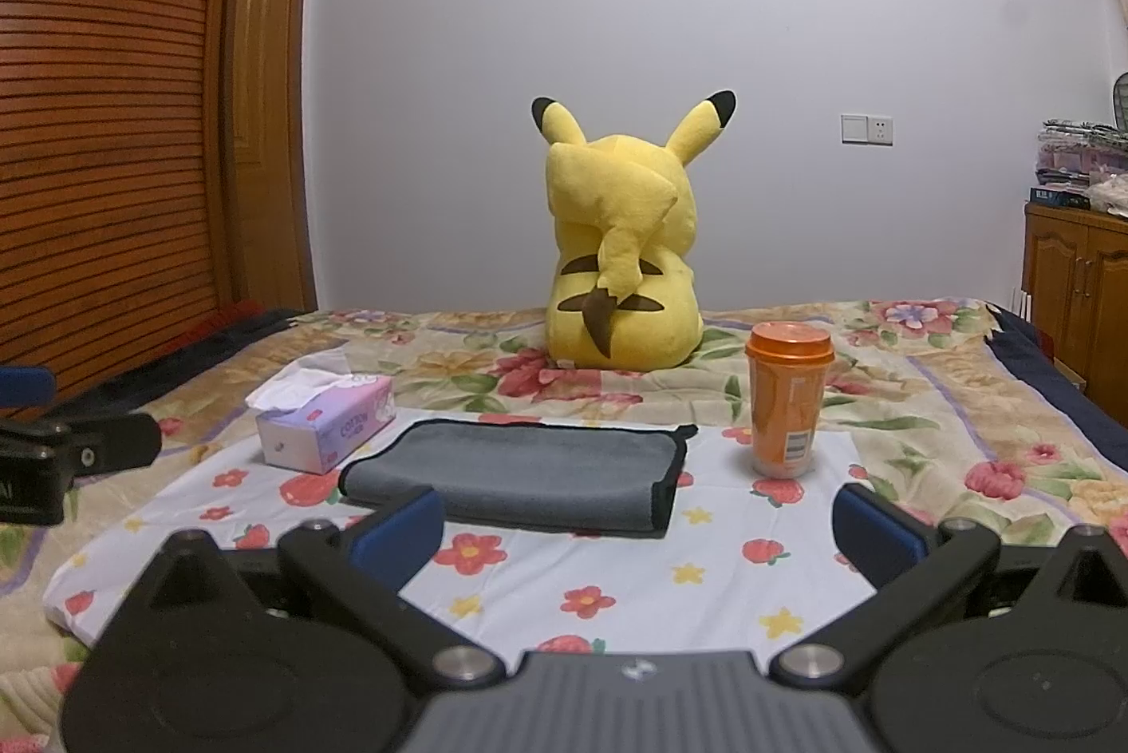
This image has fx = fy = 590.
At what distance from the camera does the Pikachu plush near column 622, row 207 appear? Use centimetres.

80.0 centimetres

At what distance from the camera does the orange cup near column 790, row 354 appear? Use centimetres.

50.0 centimetres

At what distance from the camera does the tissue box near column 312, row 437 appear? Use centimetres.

51.5 centimetres

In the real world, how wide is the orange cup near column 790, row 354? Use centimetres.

6.4 centimetres

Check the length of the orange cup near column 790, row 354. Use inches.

5.7 inches

